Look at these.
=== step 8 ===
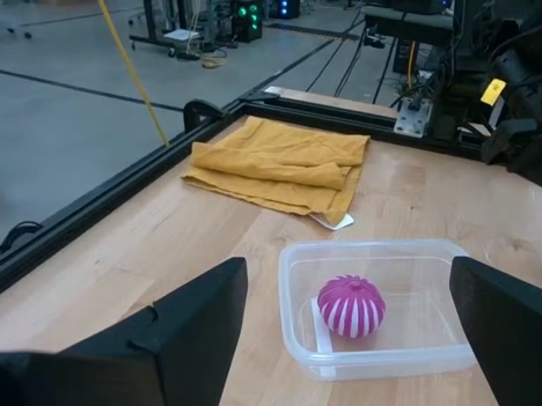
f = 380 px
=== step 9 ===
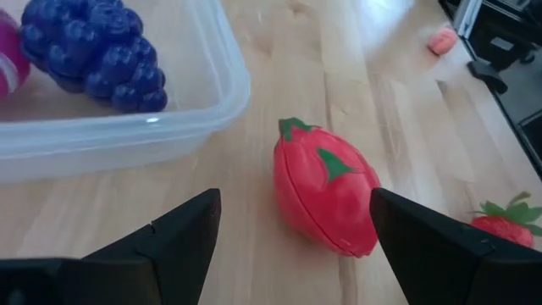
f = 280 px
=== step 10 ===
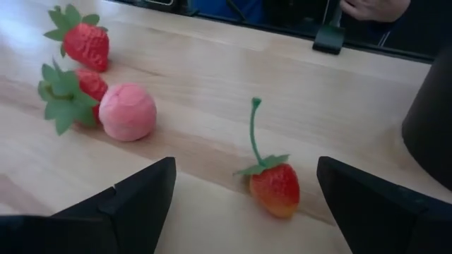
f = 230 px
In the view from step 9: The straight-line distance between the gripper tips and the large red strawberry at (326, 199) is 16 millimeters.
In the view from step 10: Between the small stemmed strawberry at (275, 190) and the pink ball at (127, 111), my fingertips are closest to the small stemmed strawberry.
